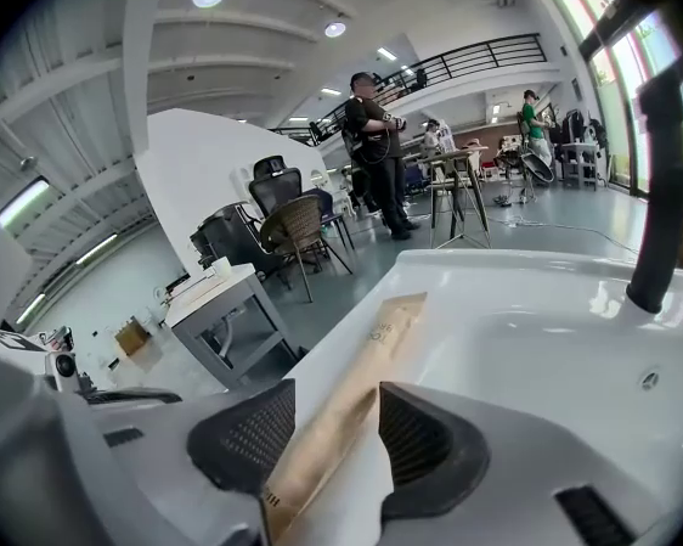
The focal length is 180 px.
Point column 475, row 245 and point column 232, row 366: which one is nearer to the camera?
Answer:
The nearer one is point column 232, row 366.
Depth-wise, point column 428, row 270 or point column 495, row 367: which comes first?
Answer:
That would be point column 495, row 367.
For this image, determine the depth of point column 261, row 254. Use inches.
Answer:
Point column 261, row 254 sits about 89.9 inches away.
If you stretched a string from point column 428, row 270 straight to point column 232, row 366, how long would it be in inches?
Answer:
That's roughly 34.2 inches.
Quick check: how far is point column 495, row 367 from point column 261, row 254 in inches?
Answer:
Looks like 97.8 inches.
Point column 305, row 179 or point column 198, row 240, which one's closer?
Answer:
Point column 198, row 240 is nearer.
